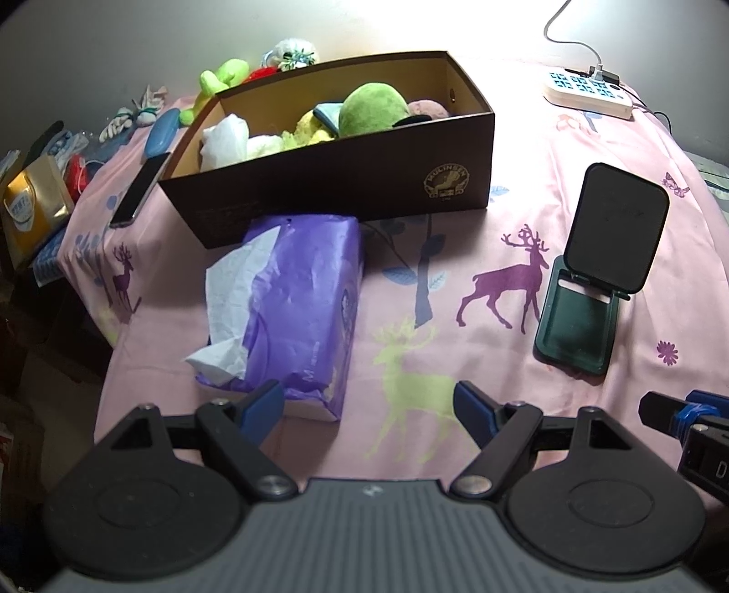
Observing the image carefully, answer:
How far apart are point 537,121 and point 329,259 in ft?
1.310

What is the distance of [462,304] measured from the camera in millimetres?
277

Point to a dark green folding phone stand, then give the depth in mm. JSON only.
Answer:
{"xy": [597, 274], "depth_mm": 210}

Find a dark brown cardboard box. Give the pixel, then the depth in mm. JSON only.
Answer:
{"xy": [346, 183], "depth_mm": 286}

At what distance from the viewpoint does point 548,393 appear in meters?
0.228

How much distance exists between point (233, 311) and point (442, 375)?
15.8cm

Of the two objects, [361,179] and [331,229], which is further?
[361,179]

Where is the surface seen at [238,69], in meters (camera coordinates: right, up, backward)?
(-0.298, 0.504, -0.563)

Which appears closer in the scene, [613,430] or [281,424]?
[613,430]

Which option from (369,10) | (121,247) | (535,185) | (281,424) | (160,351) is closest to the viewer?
(281,424)

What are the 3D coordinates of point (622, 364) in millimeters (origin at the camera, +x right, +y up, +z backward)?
(192, -48, -211)

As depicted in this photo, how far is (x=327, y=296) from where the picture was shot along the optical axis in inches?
9.00

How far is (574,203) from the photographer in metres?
0.314

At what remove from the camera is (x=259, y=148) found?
35.6cm

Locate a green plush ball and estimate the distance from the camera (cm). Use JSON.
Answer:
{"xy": [374, 110], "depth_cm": 28.8}

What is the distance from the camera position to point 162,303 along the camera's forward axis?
330mm

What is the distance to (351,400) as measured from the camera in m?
0.249

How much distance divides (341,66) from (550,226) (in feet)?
1.063

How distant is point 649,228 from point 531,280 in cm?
11.7

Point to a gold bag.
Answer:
[32,205]

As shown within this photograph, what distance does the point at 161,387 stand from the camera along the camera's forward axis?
27.5 cm

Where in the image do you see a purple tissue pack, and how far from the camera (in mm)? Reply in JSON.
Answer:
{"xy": [296, 310], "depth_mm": 219}
